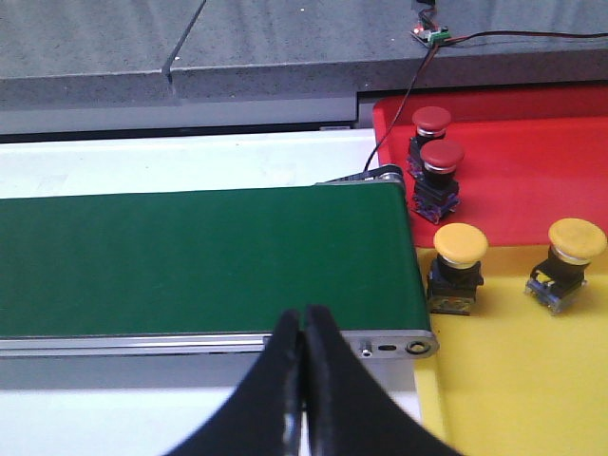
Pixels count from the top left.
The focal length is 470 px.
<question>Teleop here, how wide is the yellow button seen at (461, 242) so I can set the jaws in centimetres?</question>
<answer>3.6 centimetres.</answer>
